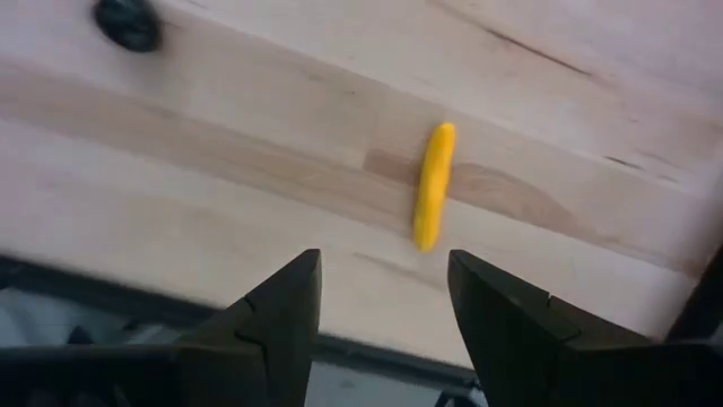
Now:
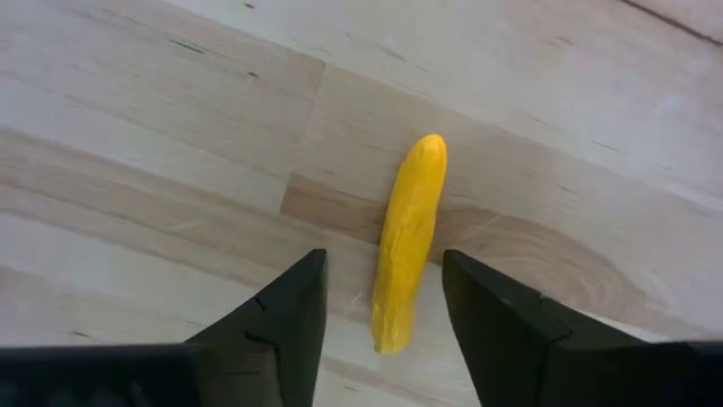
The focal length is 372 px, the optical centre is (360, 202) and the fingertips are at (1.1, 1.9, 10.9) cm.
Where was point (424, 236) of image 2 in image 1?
[444, 183]
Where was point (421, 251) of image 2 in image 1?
[443, 192]
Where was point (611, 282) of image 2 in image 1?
[549, 206]
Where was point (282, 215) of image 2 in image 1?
[363, 170]
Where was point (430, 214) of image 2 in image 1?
[447, 170]
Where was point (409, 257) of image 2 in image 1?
[436, 196]
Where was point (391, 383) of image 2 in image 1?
[423, 279]
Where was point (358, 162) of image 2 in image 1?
[405, 139]
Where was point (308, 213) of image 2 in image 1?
[377, 169]
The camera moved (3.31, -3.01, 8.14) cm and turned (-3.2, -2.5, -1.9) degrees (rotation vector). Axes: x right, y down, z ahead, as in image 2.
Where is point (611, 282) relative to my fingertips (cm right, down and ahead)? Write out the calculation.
In image 1: (549, 206)
Lens distortion: small
Corrected for the turn = (549, 206) rotated by (3.2, 2.5, 1.9) degrees = (570, 192)
Shift in y = 192 − 282 = -90 px
Pixels from centre = 192 − 202 = -10 px
Depth = (focal length × move down − pixels from centre × move ahead) / shift = (372 × (-3.01) − (-10) × 8.14) / (-90) = (-1119.72 − (-81.4)) / (-90) = -1038.32 / (-90) = 11.5 cm
Right of the camera ≈ 7.9 cm
Down from the camera ≈ 2.5 cm
Offset = (right, down, depth) − fingertips = (7.9, 2.5, 11.5) − (1.1, 1.9, 10.9) = (6.8, 0.6, 0.6) cm
Between the fingers? no
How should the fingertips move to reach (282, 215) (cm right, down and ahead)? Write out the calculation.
In image 1: (363, 170)
Lens distortion: small
Corrected for the turn = (363, 170) rotated by (3.2, 2.5, 1.9) degrees = (381, 149)
Shift in x = 381 − 282 = 99 px
Pixels from centre = 381 − 360 = 21 px
Depth = (focal length × move right − pixels from centre × move ahead) / shift = (372 × 3.31 − 21 × 8.14) / 99 = (1231.32 − 170.94) / 99 = 1060.38 / 99 = 10.7 cm
Right of the camera = (x − centre x) × depth / focal length = (282 − 360) × 10.7 / 372 = -2.2 cm
Down from the camera = (y − centre y) × depth / focal length = (215 − 202) × 10.7 / 372 = 0.4 cm
Offset = (right, down, depth) − fingertips = (-2.2, 0.4, 10.7) − (1.1, 1.9, 10.9) = (-3.3, -1.5, -0.2) cm
Between the fingers? maybe
